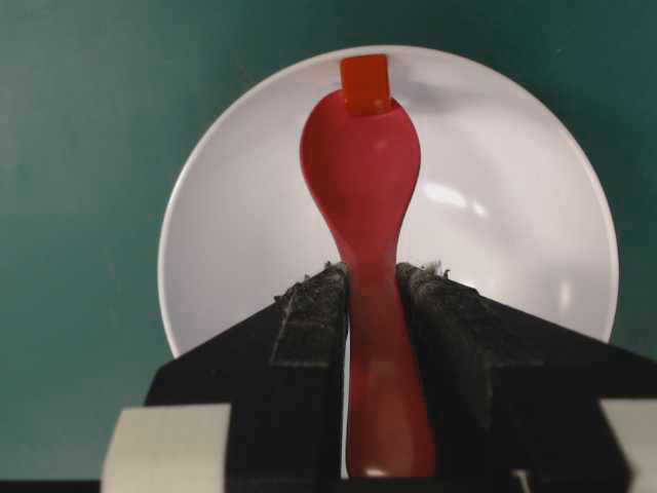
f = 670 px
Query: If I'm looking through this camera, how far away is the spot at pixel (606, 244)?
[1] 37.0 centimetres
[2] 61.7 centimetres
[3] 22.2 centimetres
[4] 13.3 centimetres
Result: 3
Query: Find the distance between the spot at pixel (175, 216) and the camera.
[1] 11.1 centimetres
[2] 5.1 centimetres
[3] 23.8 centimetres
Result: 3
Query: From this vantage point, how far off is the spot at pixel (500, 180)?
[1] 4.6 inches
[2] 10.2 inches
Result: 2
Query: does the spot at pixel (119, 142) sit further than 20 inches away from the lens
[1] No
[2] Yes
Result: 1
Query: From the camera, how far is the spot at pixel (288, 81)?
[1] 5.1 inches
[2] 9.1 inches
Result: 2
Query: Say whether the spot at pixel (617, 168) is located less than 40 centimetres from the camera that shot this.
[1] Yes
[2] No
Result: 1
